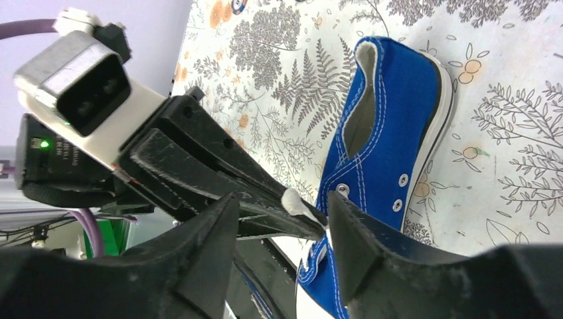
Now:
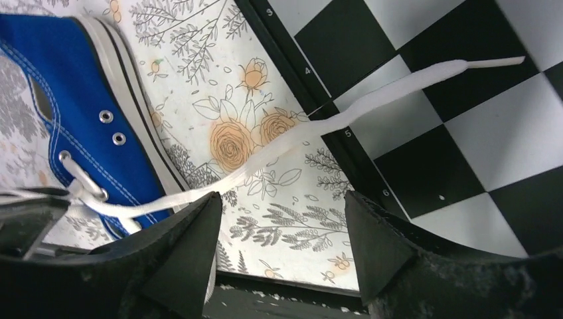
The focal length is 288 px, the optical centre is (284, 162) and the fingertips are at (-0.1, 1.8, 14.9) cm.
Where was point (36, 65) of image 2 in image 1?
[389, 106]
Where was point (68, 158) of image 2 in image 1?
[345, 193]
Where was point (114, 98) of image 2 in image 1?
[415, 161]
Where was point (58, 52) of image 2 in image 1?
[412, 101]
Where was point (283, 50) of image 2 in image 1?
out of view
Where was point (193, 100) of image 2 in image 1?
[491, 217]
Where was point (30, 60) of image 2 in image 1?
[387, 99]
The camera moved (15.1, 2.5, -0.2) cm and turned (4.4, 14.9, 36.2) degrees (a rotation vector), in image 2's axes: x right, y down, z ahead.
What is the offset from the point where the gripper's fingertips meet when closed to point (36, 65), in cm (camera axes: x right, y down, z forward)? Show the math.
In image 1: (389, 106)
Lens distortion: small
With the camera's turn undone = (389, 106) rotated by (-4.4, -14.9, -36.2) degrees = (271, 103)
Parallax in x = 271 - 36 = 235 px
Pixels from centre = 271 - 284 = -13 px
Depth = (focal length × move right - pixels from centre × move ahead) / parallax = (288 × 15.1 - (-13) × (-0.2)) / 235 = (4348.8 - 2.6) / 235 = 4346.2 / 235 = 18.5 cm
Right of the camera ≈ -16.1 cm
Down from the camera ≈ -6.3 cm
Offset = (right, down, depth) - fingertips = (-16.1, -6.3, 18.5) - (-0.1, 1.8, 14.9) = (-16.0, -8.1, 3.6) cm
Is that point where the fingertips would close? no
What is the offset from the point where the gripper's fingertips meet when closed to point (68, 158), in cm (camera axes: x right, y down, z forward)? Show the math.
In image 1: (345, 193)
Lens distortion: small
With the camera's turn undone = (345, 193) rotated by (-4.4, -14.9, -36.2) degrees = (287, 194)
Parallax in x = 287 - 68 = 219 px
Pixels from centre = 287 - 284 = 3 px
Depth = (focal length × move right - pixels from centre × move ahead) / parallax = (288 × 15.1 - 3 × (-0.2)) / 219 = (4348.8 - (-0.6)) / 219 = 4349.4 / 219 = 19.9 cm
Right of the camera ≈ -15.1 cm
Down from the camera ≈ -0.3 cm
Offset = (right, down, depth) - fingertips = (-15.1, -0.3, 19.9) - (-0.1, 1.8, 14.9) = (-15.0, -2.1, 5.0) cm
Is that point where the fingertips would close? no
